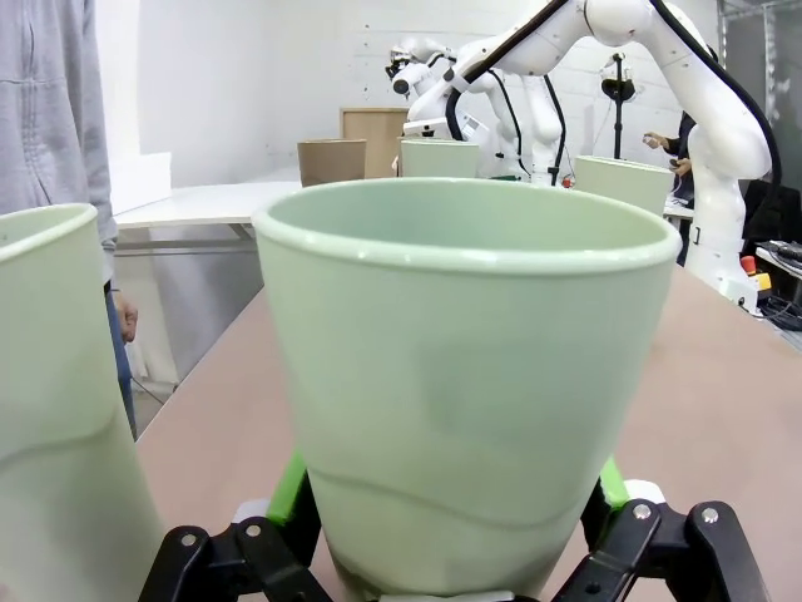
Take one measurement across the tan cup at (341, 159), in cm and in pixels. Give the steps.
Physical size: about 8.0 cm
Opposite edges: (300, 164), (365, 157)
Size in the image = sqrt((365 - 300)^2 + (164 - 157)^2) = 65 px
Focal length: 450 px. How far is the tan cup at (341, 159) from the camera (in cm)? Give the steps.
Distance from the camera = focal length * physical size / size in the image = 450 * 8.0 / 65 = 55.4 cm
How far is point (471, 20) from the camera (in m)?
2.896
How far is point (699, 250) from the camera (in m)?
0.743
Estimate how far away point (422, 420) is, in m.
0.066
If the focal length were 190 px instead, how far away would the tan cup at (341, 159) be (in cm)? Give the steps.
Distance from the camera = focal length * physical size / size in the image = 190 * 8.0 / 65 = 23.4 cm
